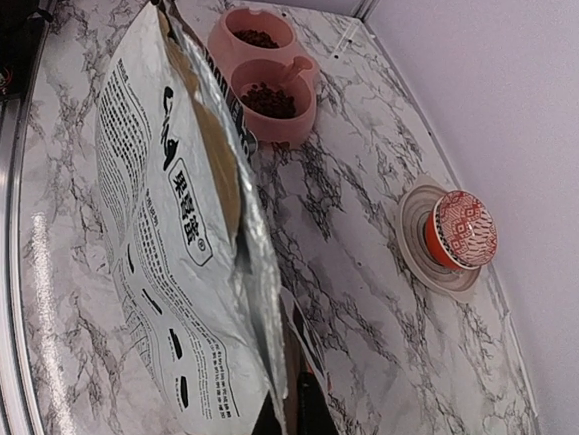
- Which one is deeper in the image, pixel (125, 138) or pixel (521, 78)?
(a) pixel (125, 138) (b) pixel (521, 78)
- b
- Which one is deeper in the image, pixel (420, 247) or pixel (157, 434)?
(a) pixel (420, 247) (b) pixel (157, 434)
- a
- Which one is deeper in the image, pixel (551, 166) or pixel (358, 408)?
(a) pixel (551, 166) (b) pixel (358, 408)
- a
